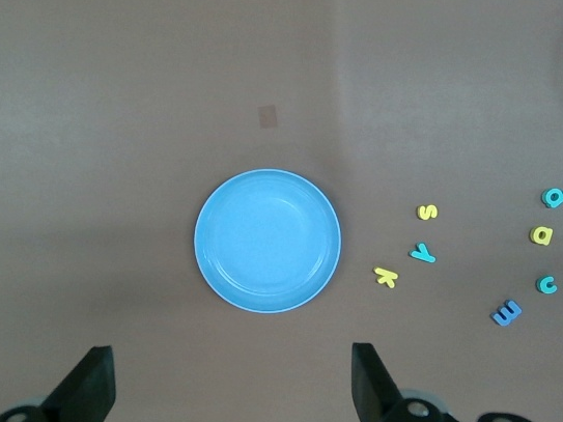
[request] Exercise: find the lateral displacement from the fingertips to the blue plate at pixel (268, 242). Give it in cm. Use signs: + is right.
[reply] 2.0
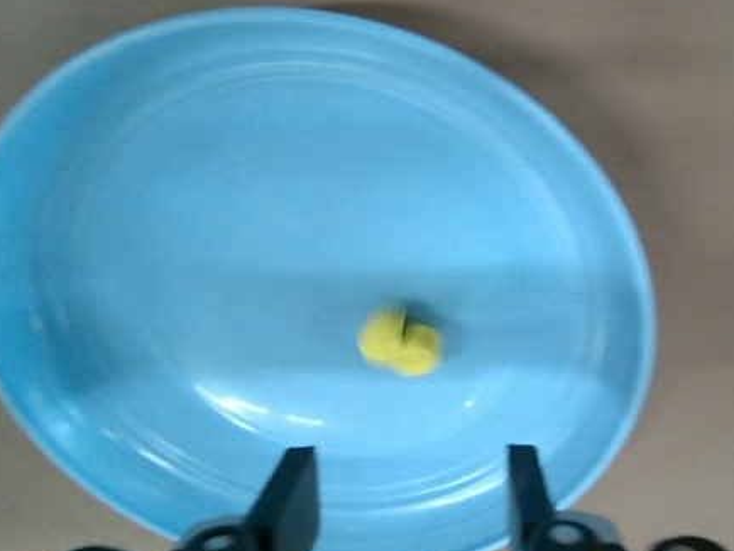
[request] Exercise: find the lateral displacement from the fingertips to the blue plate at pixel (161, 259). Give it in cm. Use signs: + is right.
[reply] -7.8
